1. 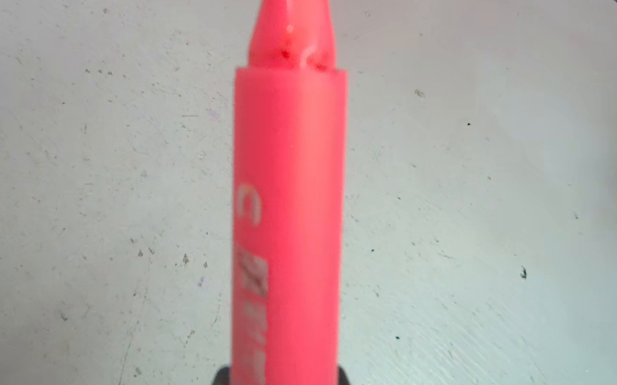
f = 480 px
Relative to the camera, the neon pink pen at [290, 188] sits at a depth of 58 mm.
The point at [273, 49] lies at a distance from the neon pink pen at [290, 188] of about 16 mm.
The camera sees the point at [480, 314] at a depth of 273 mm.
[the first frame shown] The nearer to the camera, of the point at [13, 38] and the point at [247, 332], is the point at [247, 332].
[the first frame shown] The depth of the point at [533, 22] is 429 mm.
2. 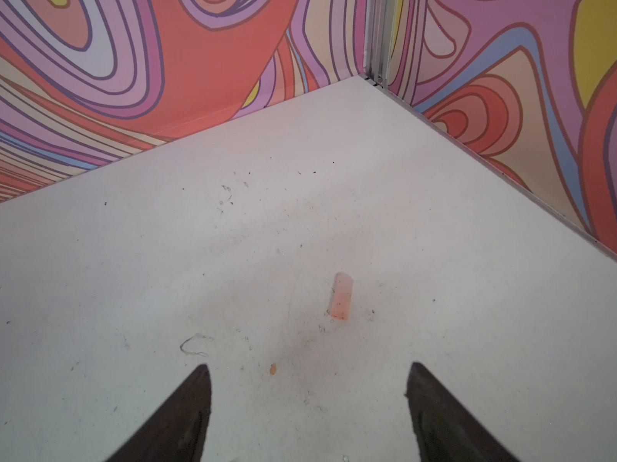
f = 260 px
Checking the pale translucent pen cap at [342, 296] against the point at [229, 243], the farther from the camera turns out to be the point at [229, 243].
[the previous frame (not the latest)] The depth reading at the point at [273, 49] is 56 mm.
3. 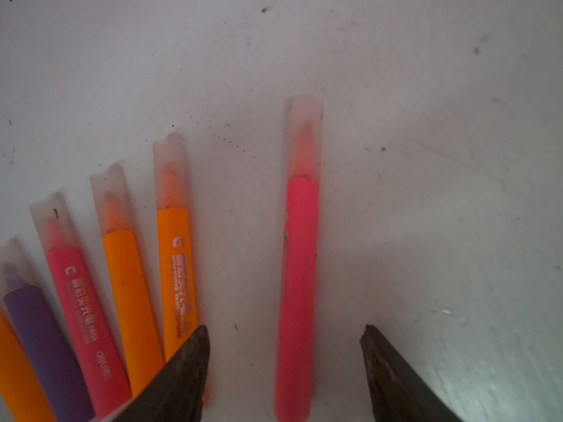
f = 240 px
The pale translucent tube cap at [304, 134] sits 117 mm from the camera.
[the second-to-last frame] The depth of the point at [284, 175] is 353 mm.
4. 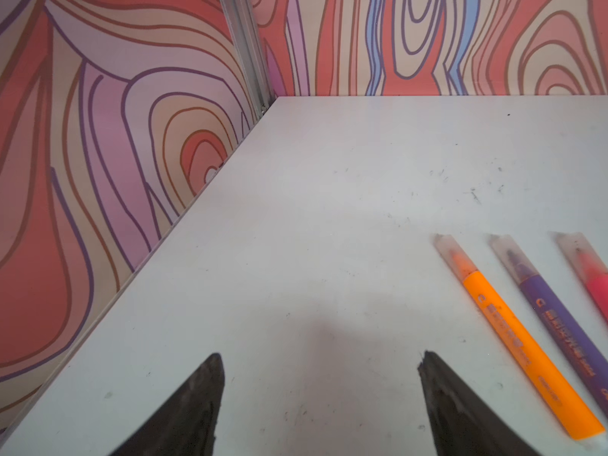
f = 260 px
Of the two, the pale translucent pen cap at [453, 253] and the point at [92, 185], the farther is the point at [92, 185].
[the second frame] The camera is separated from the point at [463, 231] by 274 mm.
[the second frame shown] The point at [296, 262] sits 272 mm from the camera.
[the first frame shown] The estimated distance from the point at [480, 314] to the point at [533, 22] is 279 mm.
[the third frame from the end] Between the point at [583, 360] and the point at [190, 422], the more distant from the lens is the point at [583, 360].
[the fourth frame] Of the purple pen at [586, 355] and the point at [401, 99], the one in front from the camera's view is the purple pen at [586, 355].
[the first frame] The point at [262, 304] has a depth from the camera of 61 mm.
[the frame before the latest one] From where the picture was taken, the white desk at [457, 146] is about 97 mm away.
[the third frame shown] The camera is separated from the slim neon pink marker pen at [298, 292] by 104 mm.
